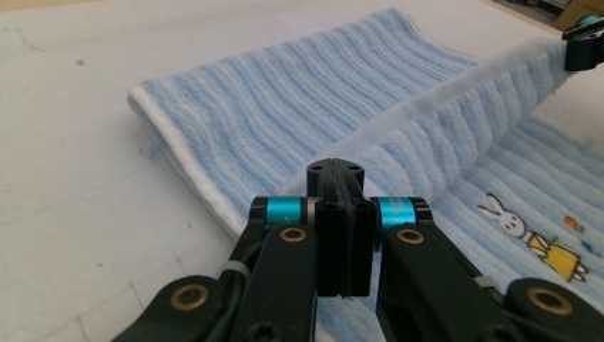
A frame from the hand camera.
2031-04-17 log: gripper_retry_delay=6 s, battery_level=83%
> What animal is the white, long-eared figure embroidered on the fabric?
A rabbit
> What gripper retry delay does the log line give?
The gripper retry delay is 6 s.
> Could you estimate how far the spot at (187,134) is from the camera?
6.9 inches.
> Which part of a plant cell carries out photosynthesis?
The chloroplast
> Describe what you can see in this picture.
A black robotic gripper with teal bands is in front of a blue and white striped towel that is being folded on a pale table, with part of another gripper holding it at the right.
> How much is the distance from the towel at pixel (314,100) to the spot at (225,127)?
2.8 inches.
> How much distance separates the camera from the towel at pixel (314,100)?
9.1 inches.
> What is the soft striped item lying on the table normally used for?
It is normally used for drying things, such as hands or skin.
